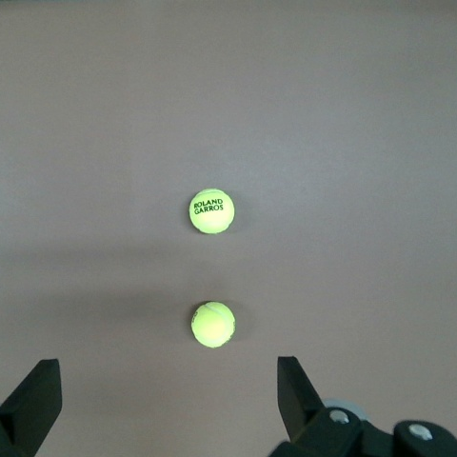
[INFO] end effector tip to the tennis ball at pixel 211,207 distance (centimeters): 38.2
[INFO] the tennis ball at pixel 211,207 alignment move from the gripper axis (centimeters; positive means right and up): 4.1, 5.0
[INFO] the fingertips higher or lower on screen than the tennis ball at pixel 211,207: lower
